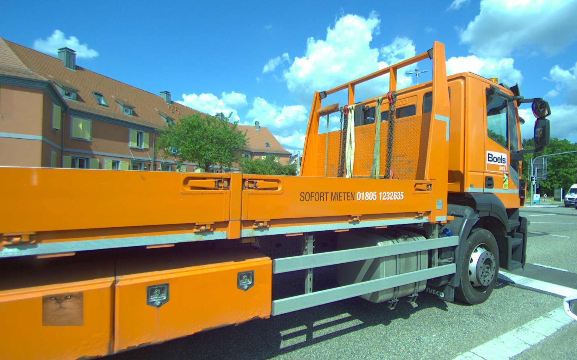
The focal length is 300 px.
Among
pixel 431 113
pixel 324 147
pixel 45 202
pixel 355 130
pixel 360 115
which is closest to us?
pixel 45 202

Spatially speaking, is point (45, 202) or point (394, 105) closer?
point (45, 202)

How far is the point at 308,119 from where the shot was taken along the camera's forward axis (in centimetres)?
516

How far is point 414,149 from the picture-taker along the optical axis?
11.5 ft

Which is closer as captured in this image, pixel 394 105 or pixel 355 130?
pixel 394 105

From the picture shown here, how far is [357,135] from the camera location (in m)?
4.36

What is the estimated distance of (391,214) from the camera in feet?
9.14

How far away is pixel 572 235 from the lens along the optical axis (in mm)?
8654

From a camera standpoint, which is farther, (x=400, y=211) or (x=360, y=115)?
(x=360, y=115)

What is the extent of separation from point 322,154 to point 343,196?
2.74 m

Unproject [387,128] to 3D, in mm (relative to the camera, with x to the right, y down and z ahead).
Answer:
(1255, -676, 3851)

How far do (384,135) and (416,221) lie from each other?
1294 millimetres

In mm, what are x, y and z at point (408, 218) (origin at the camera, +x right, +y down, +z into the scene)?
(1180, 351, 2970)

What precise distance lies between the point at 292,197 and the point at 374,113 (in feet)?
7.92

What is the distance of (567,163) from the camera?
2556 inches

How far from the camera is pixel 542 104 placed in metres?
4.02

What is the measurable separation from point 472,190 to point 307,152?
2.58 m

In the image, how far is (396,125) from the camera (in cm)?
373

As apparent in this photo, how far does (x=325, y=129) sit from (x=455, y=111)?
74.6 inches

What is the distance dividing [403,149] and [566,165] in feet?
267

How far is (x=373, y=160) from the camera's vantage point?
4015mm

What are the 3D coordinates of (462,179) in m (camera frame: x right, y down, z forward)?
(2.13, -0.03, 3.67)

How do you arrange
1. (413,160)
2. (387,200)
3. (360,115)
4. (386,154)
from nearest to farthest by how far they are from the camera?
1. (387,200)
2. (413,160)
3. (386,154)
4. (360,115)
